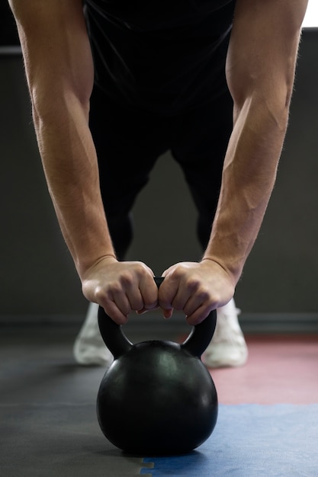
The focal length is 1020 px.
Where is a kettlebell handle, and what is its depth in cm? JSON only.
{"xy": [124, 344], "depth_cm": 163.9}
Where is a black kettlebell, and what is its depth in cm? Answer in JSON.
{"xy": [156, 391], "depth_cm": 157.3}
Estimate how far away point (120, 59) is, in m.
2.236
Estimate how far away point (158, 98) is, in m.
2.294
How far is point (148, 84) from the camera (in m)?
2.248
